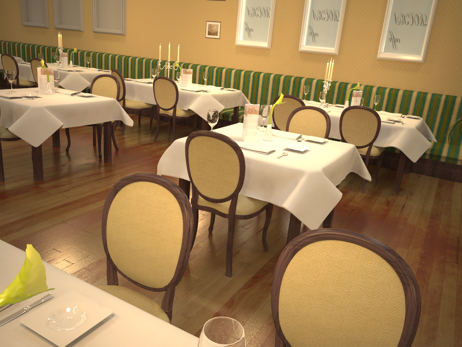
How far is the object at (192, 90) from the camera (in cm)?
584.7
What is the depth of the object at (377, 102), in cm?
528.2
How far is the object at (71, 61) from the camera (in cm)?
765.4
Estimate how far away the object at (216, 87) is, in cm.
642.9
